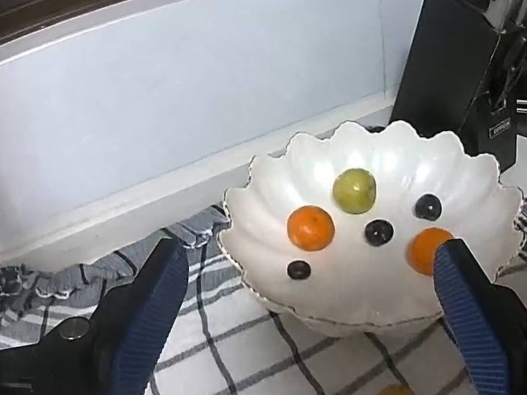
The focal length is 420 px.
Question: Would moving the gripper rightward in the image take it from the green fruit at (354, 190) toward the black knife block at (473, 73)?
Answer: yes

Question: The green fruit at (354, 190) never gets reached by a sideways scan starting at the image centre if the scan goes which way, left or right?
Answer: left

